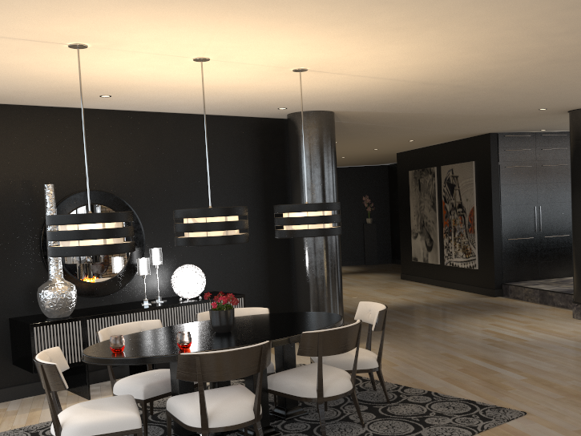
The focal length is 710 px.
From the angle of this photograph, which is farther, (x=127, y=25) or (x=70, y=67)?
(x=70, y=67)

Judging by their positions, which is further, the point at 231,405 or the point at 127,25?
the point at 231,405

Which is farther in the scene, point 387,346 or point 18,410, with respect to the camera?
point 387,346

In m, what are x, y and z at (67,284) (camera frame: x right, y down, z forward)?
(-2.02, 0.60, 6.44)

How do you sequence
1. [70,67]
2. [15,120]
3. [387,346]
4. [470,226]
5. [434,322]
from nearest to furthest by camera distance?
[70,67], [15,120], [387,346], [434,322], [470,226]

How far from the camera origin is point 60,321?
6.27m

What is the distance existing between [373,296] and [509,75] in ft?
22.6

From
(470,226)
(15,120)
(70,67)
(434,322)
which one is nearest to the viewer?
(70,67)

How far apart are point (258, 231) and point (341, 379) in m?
3.54

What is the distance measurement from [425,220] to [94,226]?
1036 cm

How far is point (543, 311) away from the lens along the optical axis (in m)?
10.00

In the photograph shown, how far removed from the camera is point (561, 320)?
9205 mm

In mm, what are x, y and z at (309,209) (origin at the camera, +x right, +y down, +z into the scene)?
(148, -62, 5420)

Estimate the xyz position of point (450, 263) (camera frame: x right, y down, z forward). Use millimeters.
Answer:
(2989, 846, 13089)

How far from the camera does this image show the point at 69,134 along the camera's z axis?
699cm

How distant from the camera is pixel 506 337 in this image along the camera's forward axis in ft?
27.0

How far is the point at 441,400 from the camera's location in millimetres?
5699

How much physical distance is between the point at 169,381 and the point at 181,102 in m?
3.00

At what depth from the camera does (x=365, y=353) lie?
18.8 ft

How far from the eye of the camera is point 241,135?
823 cm

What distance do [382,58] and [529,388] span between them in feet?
9.98

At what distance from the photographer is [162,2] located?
3.75m

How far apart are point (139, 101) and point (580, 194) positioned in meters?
5.71
